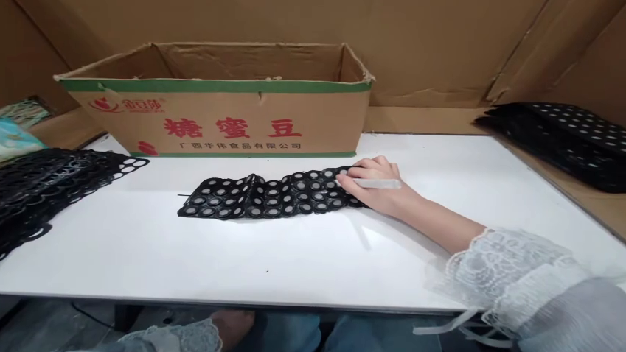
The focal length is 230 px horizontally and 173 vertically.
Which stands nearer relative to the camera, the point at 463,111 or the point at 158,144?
the point at 158,144

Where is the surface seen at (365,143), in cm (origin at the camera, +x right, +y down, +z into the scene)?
(10.6, -8.9, 47.1)

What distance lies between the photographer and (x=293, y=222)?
0.292 metres

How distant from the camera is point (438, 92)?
585mm

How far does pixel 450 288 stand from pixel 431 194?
0.555 feet

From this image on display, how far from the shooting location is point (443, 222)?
9.50 inches

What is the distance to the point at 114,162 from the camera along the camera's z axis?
405mm

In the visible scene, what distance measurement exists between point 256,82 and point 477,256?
34.9 centimetres

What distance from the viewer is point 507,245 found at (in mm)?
199

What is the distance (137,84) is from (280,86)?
18.6 centimetres

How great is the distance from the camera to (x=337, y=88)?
305 millimetres

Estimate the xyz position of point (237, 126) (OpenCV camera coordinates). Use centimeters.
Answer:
(-11.6, -10.0, 35.8)

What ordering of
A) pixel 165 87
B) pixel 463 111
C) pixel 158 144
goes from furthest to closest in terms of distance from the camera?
pixel 463 111 → pixel 158 144 → pixel 165 87

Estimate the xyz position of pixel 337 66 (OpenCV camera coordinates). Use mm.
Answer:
(56, -329, 536)

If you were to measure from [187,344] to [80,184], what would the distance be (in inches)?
12.82

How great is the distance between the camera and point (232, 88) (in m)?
0.309

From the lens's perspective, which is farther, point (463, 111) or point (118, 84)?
point (463, 111)

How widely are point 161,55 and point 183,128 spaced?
322 mm

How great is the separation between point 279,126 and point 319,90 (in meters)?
0.089

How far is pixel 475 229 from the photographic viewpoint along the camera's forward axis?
0.768 feet

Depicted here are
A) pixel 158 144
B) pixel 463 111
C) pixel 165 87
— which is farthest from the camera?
pixel 463 111

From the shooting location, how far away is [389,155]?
16.87 inches
